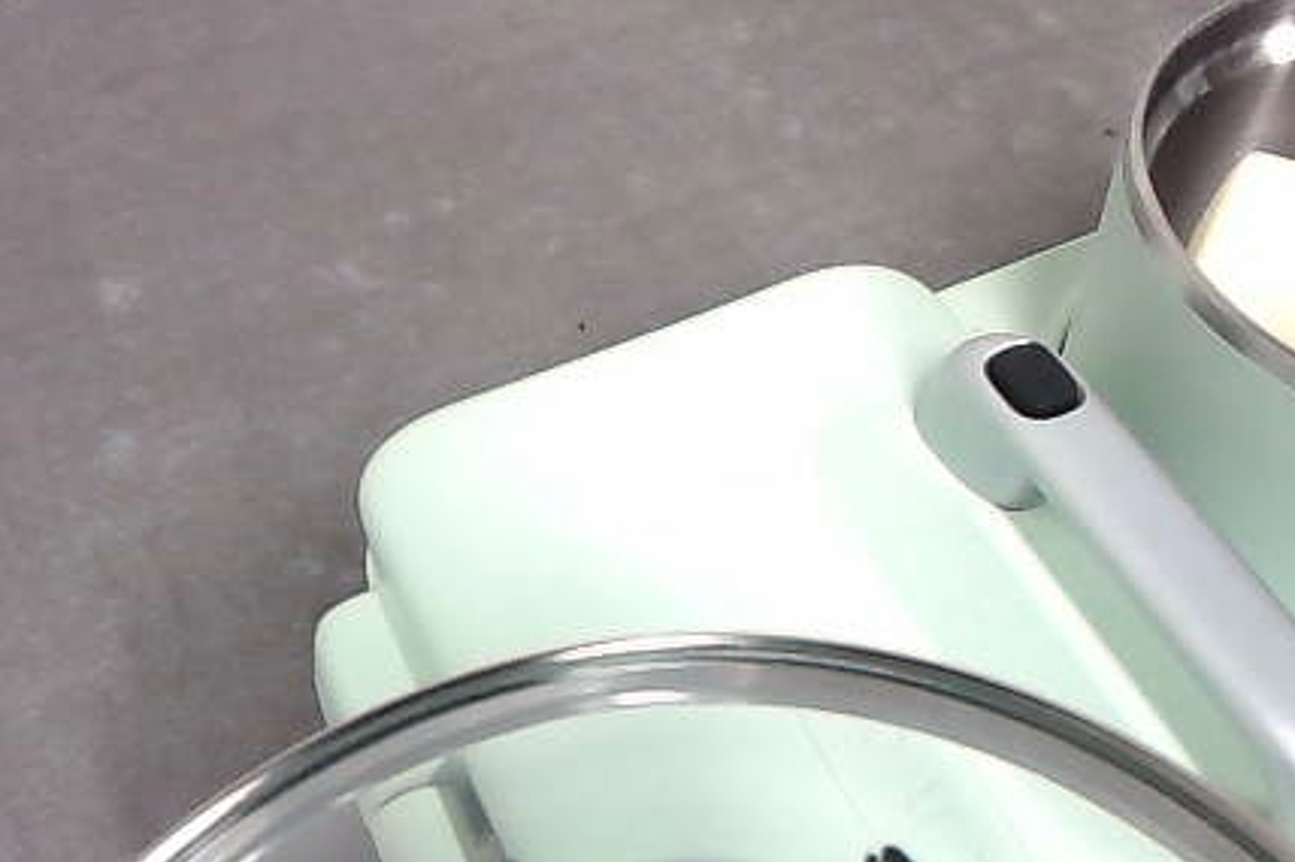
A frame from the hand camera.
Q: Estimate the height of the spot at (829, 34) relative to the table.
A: 0.000 meters
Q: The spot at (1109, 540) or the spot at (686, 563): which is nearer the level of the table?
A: the spot at (686, 563)
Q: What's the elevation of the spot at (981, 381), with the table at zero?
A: 0.122 meters
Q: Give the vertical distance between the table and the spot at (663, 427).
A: 0.089 meters
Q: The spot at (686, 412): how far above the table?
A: 0.089 meters
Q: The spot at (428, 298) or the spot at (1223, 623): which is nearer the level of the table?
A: the spot at (428, 298)
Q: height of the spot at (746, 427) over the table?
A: 0.089 meters
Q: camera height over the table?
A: 0.355 meters
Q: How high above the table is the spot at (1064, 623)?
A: 0.093 meters
